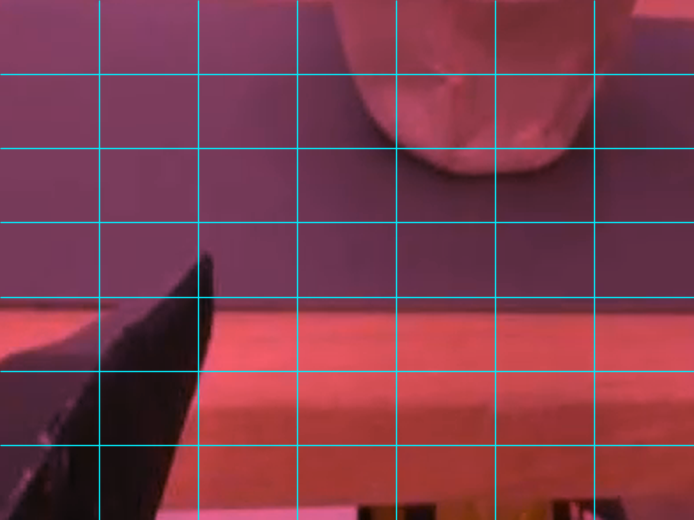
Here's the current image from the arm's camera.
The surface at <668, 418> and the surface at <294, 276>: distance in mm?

About 108 millimeters

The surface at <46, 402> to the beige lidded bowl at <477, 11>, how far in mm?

About 190 millimeters

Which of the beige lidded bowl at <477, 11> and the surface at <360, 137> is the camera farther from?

The surface at <360, 137>

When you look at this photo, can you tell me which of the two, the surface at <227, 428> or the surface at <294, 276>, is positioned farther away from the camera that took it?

The surface at <294, 276>

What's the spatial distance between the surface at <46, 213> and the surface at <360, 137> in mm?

About 122 millimeters

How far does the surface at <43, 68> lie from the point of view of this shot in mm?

About 425 millimeters

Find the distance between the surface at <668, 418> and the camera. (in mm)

About 201 millimeters

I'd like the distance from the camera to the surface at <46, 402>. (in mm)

About 97 millimeters

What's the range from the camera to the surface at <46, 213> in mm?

About 286 millimeters

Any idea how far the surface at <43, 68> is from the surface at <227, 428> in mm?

About 265 millimeters

